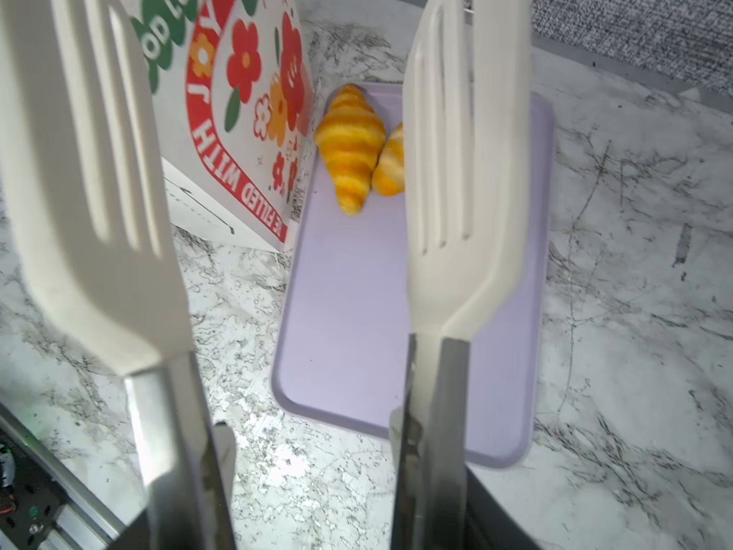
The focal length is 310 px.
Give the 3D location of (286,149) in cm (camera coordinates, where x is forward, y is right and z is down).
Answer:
(32.1, -8.9, -12.8)

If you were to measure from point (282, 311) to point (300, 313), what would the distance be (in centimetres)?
2.1

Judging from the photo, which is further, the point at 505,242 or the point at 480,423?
the point at 480,423

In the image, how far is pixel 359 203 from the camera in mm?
352

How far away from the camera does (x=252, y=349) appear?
35.2 cm

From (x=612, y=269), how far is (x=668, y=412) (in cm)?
13.1

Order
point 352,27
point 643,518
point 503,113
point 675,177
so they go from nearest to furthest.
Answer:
1. point 503,113
2. point 643,518
3. point 675,177
4. point 352,27

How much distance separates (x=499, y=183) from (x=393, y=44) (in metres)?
0.429

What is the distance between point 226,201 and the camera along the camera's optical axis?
0.742 feet

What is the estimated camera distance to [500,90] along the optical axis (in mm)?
67

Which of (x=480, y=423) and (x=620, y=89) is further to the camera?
(x=620, y=89)

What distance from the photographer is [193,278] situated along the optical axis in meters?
0.366

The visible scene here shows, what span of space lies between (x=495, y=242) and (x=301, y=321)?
1.017ft

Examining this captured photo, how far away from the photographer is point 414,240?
0.081 metres

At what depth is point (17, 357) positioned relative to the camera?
0.358m

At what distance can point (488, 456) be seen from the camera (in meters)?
0.330

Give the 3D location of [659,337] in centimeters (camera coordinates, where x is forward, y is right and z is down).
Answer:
(34.6, 28.2, 5.7)

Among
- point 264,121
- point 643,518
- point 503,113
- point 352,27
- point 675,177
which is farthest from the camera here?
point 352,27

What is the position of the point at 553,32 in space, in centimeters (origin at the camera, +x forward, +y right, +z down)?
(41.1, 23.0, -28.5)

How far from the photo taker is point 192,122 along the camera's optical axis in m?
0.169

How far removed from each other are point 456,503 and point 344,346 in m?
0.284

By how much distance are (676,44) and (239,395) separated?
60.8 cm
